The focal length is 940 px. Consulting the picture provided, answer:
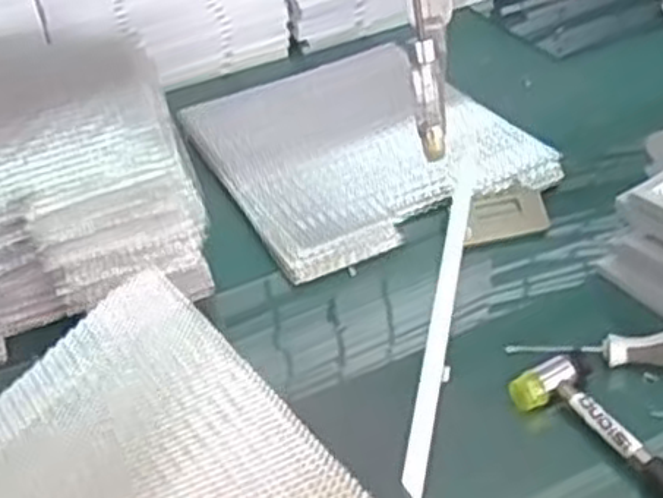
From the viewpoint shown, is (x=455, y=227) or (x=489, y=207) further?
(x=489, y=207)

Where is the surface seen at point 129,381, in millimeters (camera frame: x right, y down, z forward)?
(-132, 87, 625)

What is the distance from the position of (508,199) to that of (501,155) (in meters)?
0.07

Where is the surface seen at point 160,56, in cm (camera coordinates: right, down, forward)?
(-20.1, -22.6, 111.8)

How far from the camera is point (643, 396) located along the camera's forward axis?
75.5 centimetres

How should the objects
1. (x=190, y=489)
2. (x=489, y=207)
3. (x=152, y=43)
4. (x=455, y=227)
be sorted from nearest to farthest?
(x=190, y=489), (x=455, y=227), (x=489, y=207), (x=152, y=43)

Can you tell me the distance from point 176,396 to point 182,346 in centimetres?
3.6

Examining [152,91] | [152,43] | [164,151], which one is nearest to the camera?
[164,151]

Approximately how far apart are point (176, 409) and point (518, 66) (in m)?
0.73

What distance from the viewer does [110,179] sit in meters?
0.67

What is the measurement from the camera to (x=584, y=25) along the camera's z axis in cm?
130.9

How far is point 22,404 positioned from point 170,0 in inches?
23.29

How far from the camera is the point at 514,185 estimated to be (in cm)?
84.8

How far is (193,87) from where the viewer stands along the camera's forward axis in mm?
1154

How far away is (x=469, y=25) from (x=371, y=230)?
0.46m

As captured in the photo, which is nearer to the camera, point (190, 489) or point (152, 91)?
point (190, 489)

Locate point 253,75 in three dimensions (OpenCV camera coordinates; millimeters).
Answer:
(-96, -215, 1178)

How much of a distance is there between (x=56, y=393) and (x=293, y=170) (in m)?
0.37

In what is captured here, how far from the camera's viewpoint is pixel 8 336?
797 millimetres

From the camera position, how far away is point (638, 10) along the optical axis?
127.8 cm

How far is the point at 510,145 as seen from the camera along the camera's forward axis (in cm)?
90.1

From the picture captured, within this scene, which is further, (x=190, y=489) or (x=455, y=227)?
(x=455, y=227)

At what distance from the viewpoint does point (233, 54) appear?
115.9 centimetres
